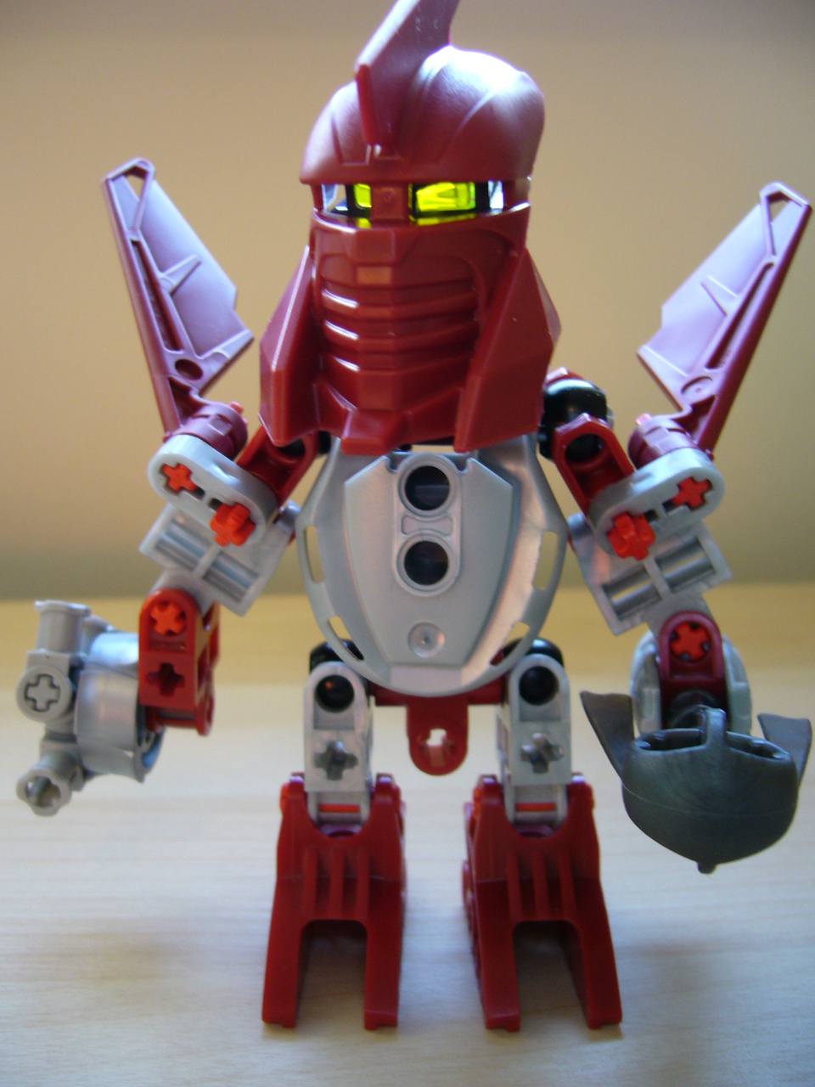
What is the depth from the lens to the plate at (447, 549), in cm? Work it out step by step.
Edge pixels: (297, 544), (566, 544)
Real size across the view ~ 3.0 cm
Size in the image = 566 - 297 = 269 px
Focal length ~ 1100 px
Depth = focal length * real size / size in the image = 1100 * 3.0 / 269 = 12.3 cm
